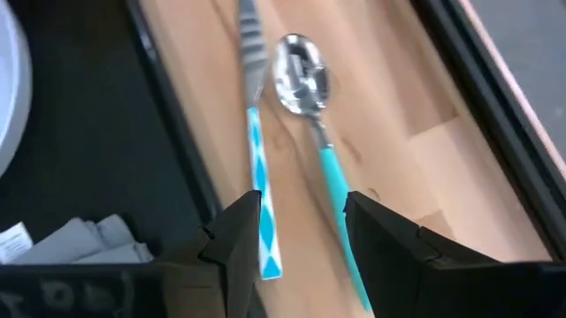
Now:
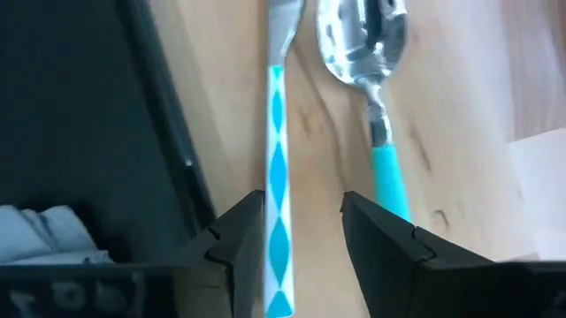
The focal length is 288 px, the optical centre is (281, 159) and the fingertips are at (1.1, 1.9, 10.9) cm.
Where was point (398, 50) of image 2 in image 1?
[326, 90]
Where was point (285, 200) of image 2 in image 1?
[266, 194]
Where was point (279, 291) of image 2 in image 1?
[270, 256]
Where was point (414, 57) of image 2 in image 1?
[338, 93]
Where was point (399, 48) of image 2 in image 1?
[326, 89]
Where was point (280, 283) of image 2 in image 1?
[270, 250]
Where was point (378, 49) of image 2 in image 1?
[313, 89]
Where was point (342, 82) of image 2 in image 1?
[296, 114]
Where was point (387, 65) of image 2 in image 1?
[321, 100]
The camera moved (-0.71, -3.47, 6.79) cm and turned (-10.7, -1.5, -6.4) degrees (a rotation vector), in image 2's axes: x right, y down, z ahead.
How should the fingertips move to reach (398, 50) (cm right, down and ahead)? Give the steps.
In image 1: (326, 90)
Lens distortion: small
With the camera's turn undone = (326, 90) rotated by (10.7, 1.5, 6.4) degrees = (348, 36)
Shift in x = 348 - 398 = -50 px
Pixels from centre = 348 - 281 = 67 px
Depth = (focal length · move right - pixels from centre · move ahead) / shift = (288 · (-0.71) - 67 · 6.79) / (-50) = (-204.48 - 454.93) / (-50) = -659.41 / (-50) = 13.2 cm
Right of the camera = (x - centre x) · depth / focal length = (398 - 281) · 13.2 / 288 = 5.4 cm
Down from the camera = (y - centre y) · depth / focal length = (50 - 159) · 13.2 / 288 = -5.0 cm
From the fingertips = (right, down, depth) - fingertips = (5.4, -5.0, 13.2) - (1.1, 1.9, 10.9) = (4.3, -6.9, 2.3) cm
Is that point where the fingertips would close? no
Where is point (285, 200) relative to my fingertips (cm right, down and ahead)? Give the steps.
In image 1: (266, 194)
Lens distortion: small
With the camera's turn undone = (266, 194) rotated by (10.7, 1.5, 6.4) degrees = (273, 139)
Shift in y = 139 - 200 = -61 px
Pixels from centre = 139 - 159 = -20 px
Depth = (focal length · move down - pixels from centre · move ahead) / shift = (288 · (-3.47) - (-20) · 6.79) / (-61) = (-999.36 - (-135.8)) / (-61) = -863.56 / (-61) = 14.2 cm
Right of the camera = (x - centre x) · depth / focal length = (285 - 281) · 14.2 / 288 = 0.2 cm
Down from the camera = (y - centre y) · depth / focal length = (200 - 159) · 14.2 / 288 = 2.0 cm
From the fingertips = (right, down, depth) - fingertips = (0.2, 2.0, 14.2) - (1.1, 1.9, 10.9) = (-0.9, 0.1, 3.3) cm
Is that point where the fingertips would close? no
